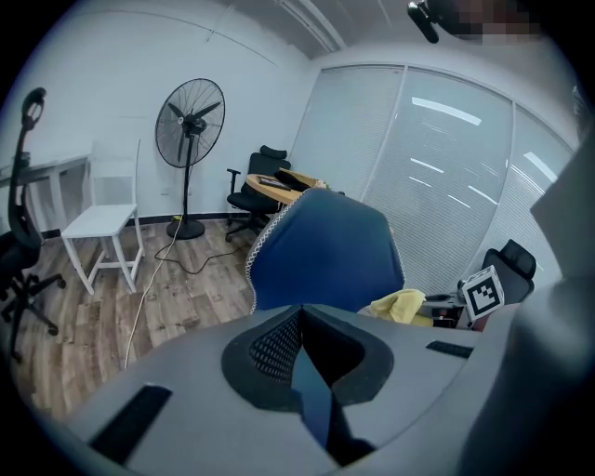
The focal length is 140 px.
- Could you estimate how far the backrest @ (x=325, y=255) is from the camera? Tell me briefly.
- It's 0.34m away.
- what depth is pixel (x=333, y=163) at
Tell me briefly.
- It's roughly 1.33m from the lens.
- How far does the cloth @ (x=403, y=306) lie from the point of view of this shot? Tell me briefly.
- That's 0.25m.
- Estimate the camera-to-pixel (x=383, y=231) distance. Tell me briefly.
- Its depth is about 0.38m.
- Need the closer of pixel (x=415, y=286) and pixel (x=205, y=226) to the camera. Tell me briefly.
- Pixel (x=415, y=286) is closest.
